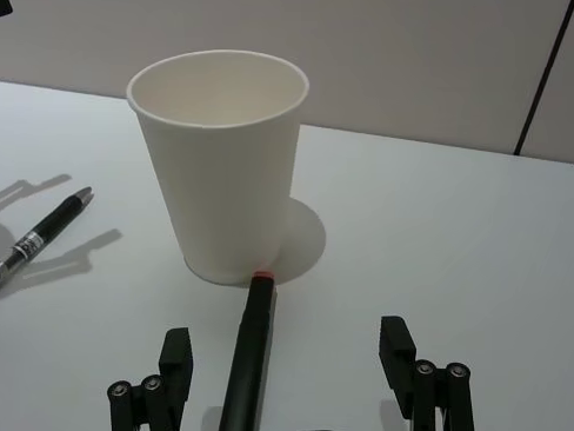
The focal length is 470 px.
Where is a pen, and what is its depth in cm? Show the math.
Location: (245, 358)
Opposite edges: (233, 358), (267, 365)
Apparent size = sqrt((267 - 233)**2 + (365 - 358)**2) = 35 px
Real size ~ 1.6 cm
Depth = focal length * real size / apparent size = 470 * 1.6 / 35 = 21.5 cm
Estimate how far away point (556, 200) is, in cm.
33.6
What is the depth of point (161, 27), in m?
0.405
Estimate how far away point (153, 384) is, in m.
0.143
